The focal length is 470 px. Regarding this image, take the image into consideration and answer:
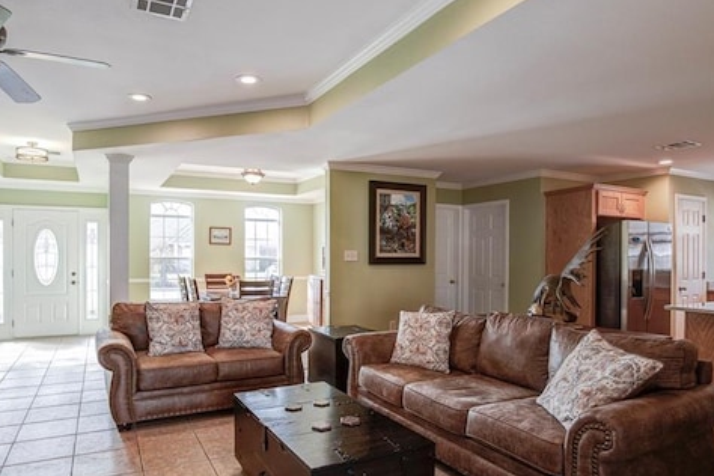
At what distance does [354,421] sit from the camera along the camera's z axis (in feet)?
7.99

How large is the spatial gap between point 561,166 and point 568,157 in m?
0.61

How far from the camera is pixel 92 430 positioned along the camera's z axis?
10.9 ft

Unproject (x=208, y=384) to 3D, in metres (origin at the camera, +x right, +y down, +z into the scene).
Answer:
(-1.22, 1.20, 3.68)

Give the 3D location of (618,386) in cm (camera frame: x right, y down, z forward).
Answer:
(123, 71, 233)

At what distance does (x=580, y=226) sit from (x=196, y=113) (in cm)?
472

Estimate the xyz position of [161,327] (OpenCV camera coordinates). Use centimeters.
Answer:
(-170, 78, 389)

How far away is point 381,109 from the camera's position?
12.0 ft

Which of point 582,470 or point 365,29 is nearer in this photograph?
point 582,470

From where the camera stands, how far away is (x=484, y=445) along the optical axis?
2557mm

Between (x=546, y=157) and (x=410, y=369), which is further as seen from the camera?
(x=546, y=157)

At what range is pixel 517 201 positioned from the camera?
22.4ft

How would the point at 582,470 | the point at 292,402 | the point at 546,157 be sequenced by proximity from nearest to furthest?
1. the point at 582,470
2. the point at 292,402
3. the point at 546,157

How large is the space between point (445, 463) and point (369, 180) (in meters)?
3.88

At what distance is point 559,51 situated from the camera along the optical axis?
2683mm

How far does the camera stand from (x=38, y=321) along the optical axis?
6891mm

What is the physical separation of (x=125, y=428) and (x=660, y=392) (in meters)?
3.45

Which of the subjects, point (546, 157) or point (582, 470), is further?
point (546, 157)

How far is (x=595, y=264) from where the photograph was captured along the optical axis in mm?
6098

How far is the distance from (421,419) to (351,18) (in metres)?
2.47

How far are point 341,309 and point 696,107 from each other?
12.7ft

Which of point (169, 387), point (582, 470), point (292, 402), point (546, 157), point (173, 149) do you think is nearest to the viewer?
point (582, 470)

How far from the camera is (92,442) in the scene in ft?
10.2
